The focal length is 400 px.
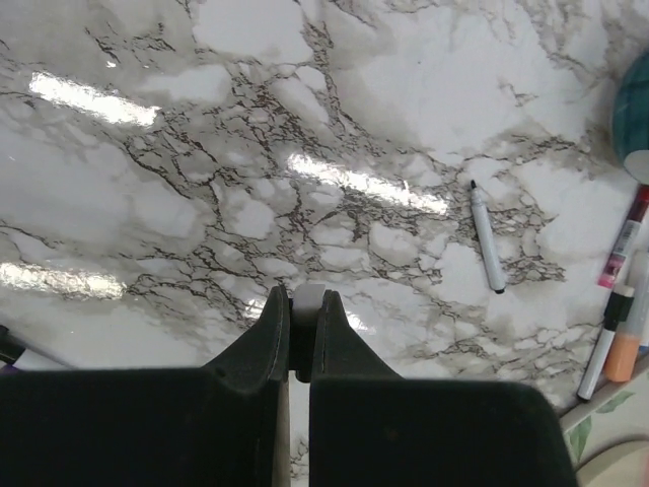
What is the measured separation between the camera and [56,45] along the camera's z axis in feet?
0.554

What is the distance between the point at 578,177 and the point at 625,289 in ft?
0.382

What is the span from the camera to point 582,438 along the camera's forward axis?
37.3 cm

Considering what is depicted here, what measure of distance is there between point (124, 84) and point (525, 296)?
30.0 cm

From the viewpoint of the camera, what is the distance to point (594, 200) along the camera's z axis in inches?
12.13

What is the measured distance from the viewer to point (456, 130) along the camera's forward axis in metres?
0.249

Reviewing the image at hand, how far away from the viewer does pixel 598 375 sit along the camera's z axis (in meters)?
0.351

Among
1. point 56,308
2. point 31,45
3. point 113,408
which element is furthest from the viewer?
point 56,308

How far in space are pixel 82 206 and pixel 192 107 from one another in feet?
0.231

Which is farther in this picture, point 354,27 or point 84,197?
point 354,27

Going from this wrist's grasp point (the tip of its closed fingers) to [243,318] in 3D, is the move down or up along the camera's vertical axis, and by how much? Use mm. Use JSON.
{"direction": "down", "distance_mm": 22}

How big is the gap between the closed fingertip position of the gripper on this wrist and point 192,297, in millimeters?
95

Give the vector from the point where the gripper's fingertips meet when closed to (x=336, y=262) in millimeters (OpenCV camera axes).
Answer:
(12, -10, 92)

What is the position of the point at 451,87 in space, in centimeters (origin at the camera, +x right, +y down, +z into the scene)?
(7.6, -9.8, 24.1)

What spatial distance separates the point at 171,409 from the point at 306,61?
20.7 centimetres

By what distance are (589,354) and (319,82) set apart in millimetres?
334

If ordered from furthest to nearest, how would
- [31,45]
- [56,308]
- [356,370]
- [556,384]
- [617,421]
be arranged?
[617,421], [556,384], [56,308], [31,45], [356,370]

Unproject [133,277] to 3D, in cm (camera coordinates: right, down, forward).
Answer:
(-9.9, 1.5, 20.3)

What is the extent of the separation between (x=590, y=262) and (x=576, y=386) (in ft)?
0.393

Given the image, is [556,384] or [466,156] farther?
[556,384]

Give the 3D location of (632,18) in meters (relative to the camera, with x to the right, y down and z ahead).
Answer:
(0.215, -0.162, 0.278)

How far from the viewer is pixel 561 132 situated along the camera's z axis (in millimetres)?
280

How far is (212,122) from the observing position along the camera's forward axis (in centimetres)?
19.8

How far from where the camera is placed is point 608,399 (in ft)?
1.157

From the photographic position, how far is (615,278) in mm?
329

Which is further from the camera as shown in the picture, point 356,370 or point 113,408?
point 356,370

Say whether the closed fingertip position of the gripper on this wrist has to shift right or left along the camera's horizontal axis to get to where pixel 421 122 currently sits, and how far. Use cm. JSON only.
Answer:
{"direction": "right", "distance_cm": 6.3}
